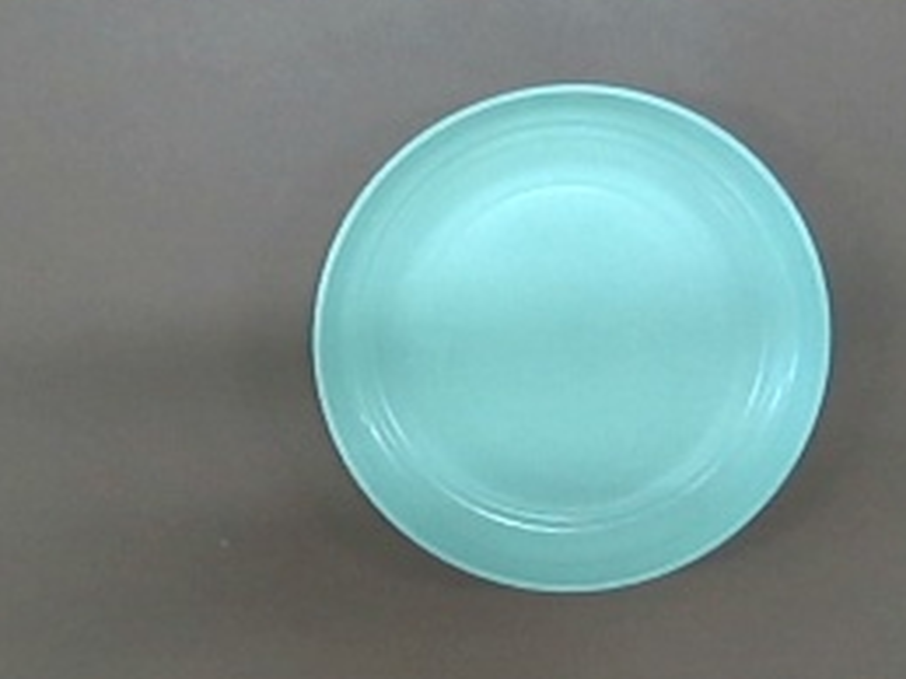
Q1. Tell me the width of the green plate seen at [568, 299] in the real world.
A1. roughly 19.8 cm

